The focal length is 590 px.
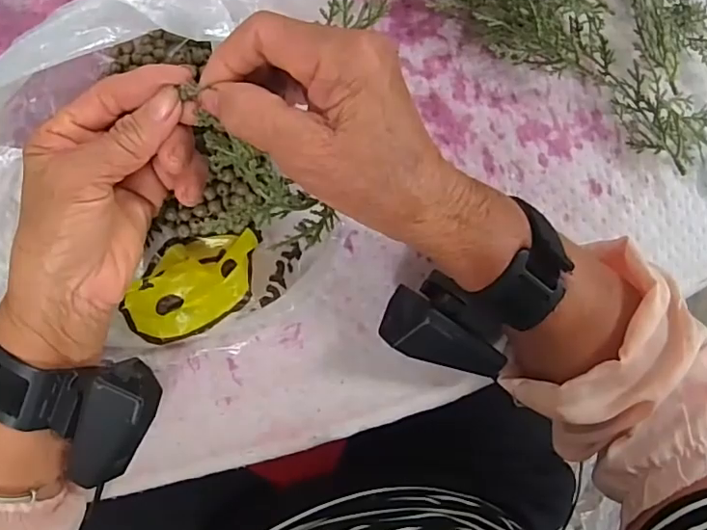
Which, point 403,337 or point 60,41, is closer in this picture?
point 60,41

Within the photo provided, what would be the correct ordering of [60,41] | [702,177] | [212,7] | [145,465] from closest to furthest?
1. [60,41]
2. [212,7]
3. [145,465]
4. [702,177]

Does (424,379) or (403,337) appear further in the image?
(424,379)

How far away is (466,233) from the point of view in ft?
0.81

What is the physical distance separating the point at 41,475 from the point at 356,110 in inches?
9.02

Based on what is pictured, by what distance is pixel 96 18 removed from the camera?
0.22m

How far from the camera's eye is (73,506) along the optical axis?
273 mm

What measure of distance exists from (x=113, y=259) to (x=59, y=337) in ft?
0.14

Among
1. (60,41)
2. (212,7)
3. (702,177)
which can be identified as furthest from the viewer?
(702,177)

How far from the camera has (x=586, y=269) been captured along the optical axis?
0.930ft

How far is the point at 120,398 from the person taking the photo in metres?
0.24

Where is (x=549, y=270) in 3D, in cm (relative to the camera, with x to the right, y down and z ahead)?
(9.0, 0.2, 26.1)

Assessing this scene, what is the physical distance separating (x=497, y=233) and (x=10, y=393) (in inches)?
8.98

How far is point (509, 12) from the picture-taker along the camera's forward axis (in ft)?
1.03

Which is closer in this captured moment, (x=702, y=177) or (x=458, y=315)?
(x=458, y=315)

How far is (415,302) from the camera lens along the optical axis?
0.28m

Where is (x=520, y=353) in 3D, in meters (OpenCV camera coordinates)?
(0.095, 0.048, 0.320)

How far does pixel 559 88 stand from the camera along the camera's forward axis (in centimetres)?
34.5

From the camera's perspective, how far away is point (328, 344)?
32.2 cm

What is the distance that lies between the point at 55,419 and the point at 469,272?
204mm

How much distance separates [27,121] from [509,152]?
10.62 inches

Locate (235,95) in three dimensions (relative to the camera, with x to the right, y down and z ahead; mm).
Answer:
(-46, -68, 228)

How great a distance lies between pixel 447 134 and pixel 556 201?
0.08 meters
